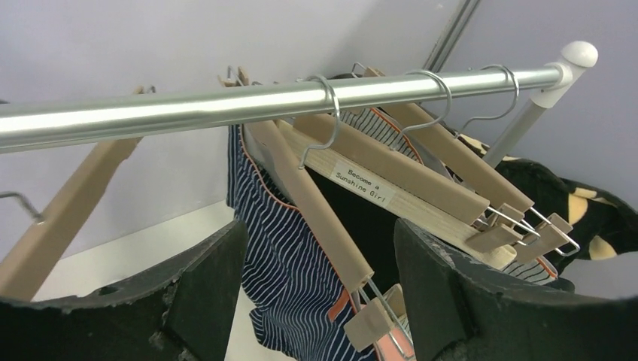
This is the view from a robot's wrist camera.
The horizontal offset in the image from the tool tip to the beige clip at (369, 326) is 31 mm to the right.
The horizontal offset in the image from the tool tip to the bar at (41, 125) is 119 mm to the left.
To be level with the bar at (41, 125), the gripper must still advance 26 mm.
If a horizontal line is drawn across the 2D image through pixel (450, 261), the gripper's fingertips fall above it.
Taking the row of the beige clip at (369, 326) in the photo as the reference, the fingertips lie above it.
